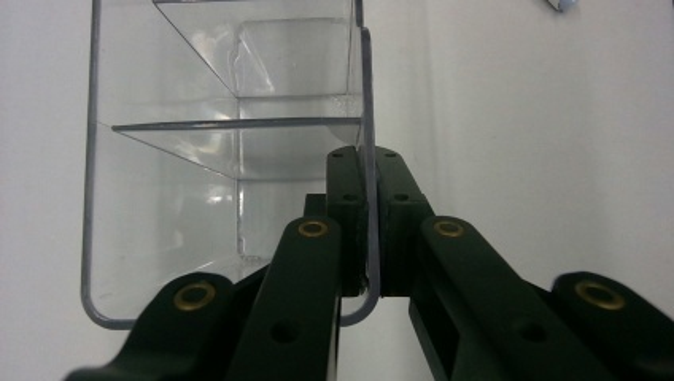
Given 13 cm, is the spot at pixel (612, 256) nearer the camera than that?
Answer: no
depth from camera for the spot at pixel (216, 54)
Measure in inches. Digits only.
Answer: 6.8
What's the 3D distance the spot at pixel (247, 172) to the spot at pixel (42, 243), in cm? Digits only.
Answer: 11.6
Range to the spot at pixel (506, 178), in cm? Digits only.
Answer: 17.6
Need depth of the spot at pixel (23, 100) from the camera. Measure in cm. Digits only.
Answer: 18.8
